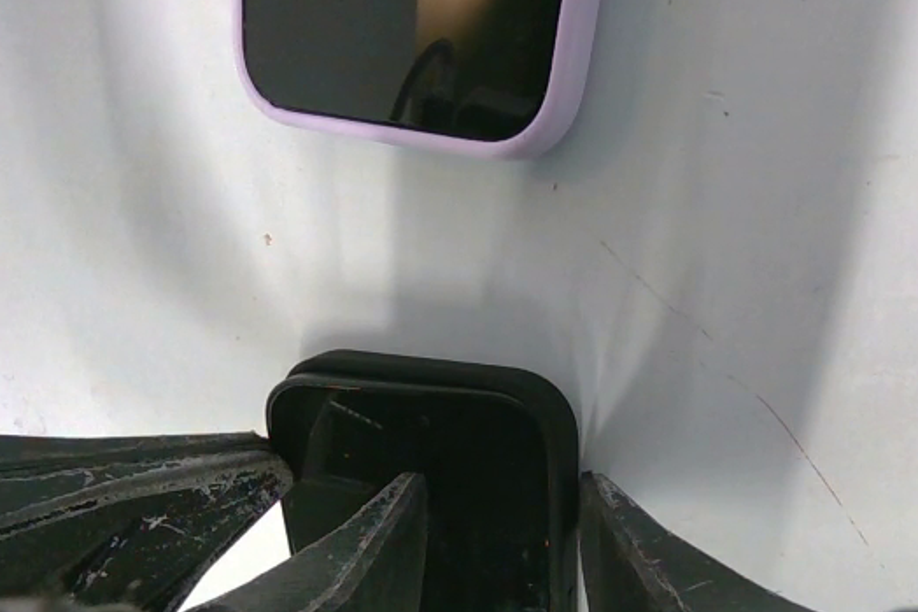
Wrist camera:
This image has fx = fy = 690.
1. How far do the arm's fingertips sit from the lilac phone case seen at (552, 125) in metres? Answer in a sentence.
The gap between the jaw tips and the lilac phone case is about 0.072 metres.
